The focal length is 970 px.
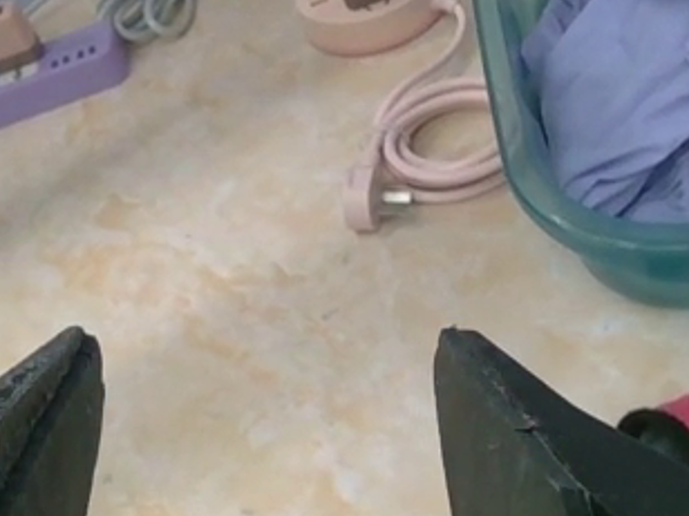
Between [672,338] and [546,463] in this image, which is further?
[672,338]

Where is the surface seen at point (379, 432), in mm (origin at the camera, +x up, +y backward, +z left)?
(-83, -468, -16)

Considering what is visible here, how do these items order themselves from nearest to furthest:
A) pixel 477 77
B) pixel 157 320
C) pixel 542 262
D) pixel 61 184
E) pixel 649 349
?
pixel 649 349, pixel 542 262, pixel 157 320, pixel 477 77, pixel 61 184

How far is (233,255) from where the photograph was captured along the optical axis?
573 millimetres

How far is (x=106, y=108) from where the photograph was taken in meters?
0.714

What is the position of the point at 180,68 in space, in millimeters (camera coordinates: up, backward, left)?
(144, -721, 125)

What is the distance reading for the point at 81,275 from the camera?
23.73 inches

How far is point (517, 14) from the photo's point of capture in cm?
56.7

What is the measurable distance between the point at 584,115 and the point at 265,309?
0.659 feet

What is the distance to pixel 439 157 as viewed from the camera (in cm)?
57.9

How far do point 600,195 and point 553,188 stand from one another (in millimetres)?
67

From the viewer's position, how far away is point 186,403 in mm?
512

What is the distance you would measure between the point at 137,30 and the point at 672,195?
1.480 ft

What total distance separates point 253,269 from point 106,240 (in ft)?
0.379

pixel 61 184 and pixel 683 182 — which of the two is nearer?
pixel 683 182

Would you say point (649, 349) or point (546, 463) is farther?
point (649, 349)

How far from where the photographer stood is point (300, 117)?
640 mm

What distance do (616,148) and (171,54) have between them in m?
0.384

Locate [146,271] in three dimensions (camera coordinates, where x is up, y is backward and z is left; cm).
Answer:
(-0.8, -58.7, 12.1)

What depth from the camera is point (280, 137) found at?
633mm

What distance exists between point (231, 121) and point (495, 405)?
0.569 meters

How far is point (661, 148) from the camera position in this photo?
46.5cm

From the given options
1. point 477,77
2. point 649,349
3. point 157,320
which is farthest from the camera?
point 477,77
